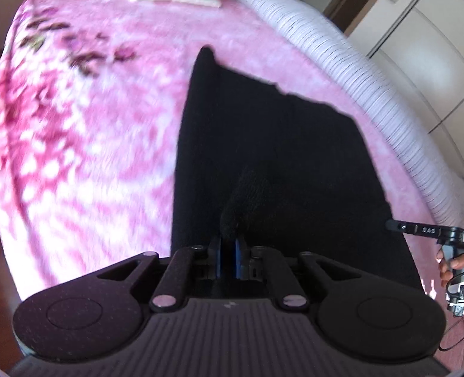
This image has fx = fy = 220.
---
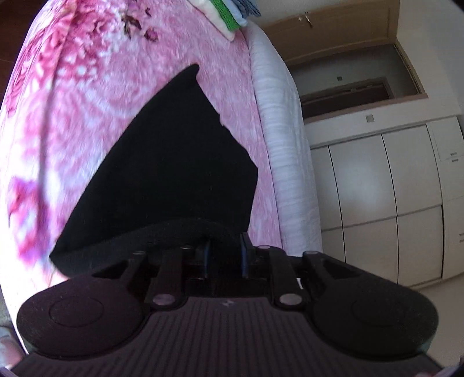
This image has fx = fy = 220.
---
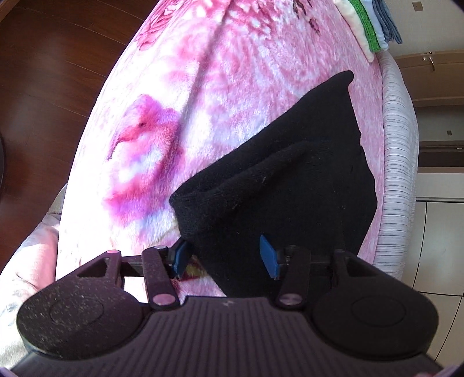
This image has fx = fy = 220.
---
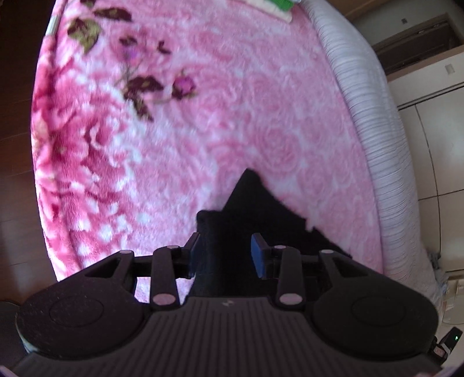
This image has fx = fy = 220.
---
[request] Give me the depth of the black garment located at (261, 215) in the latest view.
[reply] 0.301 meters.
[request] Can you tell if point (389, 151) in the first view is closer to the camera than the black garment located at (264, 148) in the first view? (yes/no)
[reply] No.
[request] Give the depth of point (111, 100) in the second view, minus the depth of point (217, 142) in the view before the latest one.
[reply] 0.086 meters.
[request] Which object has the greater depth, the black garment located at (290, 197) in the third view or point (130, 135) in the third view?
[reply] The black garment located at (290, 197) in the third view.
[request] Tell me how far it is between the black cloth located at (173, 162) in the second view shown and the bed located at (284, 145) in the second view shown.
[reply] 0.600 meters.
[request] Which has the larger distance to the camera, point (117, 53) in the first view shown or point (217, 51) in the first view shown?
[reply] Point (217, 51) in the first view shown.
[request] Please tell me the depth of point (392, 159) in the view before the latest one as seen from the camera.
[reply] 0.638 meters.
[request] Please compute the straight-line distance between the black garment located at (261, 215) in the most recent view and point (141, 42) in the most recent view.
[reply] 0.296 meters.
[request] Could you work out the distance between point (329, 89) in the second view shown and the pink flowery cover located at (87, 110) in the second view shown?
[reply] 3.353 meters.
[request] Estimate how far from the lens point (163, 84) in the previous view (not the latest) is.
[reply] 0.144 meters.
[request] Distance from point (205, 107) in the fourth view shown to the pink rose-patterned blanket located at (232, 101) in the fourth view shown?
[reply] 0.054 meters.
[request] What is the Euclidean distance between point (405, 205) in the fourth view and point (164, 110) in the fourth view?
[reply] 0.781 meters.
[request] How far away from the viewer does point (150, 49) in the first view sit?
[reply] 0.278 meters.
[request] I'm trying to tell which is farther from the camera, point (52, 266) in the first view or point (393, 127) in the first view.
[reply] Point (393, 127) in the first view.
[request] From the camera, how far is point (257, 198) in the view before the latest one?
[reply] 0.188 meters.
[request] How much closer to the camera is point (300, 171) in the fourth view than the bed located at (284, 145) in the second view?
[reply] 0.452 meters.
